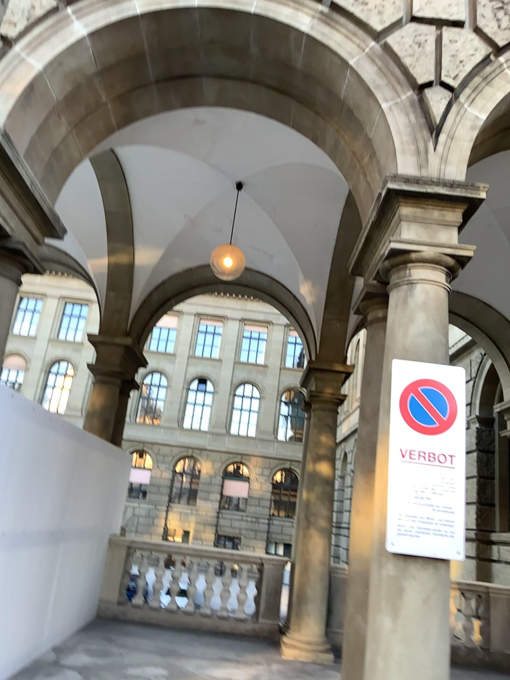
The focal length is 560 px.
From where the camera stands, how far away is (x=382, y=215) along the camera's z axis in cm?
382

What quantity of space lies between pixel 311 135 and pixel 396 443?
2.90 meters

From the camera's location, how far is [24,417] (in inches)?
169

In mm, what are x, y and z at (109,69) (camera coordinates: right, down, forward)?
(-1107, -2012, 4309)

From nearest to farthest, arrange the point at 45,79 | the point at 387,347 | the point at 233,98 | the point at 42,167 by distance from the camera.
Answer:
the point at 387,347
the point at 45,79
the point at 42,167
the point at 233,98

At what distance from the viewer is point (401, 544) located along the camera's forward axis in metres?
2.87

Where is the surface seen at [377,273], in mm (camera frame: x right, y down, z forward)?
(846, -407, 3883)

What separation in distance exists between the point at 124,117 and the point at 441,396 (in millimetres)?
3539

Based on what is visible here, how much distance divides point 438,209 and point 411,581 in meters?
2.12

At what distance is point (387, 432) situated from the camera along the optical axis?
3092 millimetres

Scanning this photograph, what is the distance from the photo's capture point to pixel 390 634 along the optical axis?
109 inches

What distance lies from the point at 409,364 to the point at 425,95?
5.98 ft

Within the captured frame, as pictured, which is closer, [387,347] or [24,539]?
[387,347]

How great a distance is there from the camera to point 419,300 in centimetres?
331

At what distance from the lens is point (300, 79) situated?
437 cm

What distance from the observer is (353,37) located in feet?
12.6

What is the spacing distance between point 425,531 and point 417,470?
1.00 feet

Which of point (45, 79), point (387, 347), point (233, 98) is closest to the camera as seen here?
point (387, 347)

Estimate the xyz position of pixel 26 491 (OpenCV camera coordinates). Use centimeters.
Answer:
(-179, 124, 443)

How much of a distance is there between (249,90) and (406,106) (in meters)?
1.55

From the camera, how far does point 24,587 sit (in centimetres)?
440

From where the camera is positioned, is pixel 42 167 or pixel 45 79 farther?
pixel 42 167
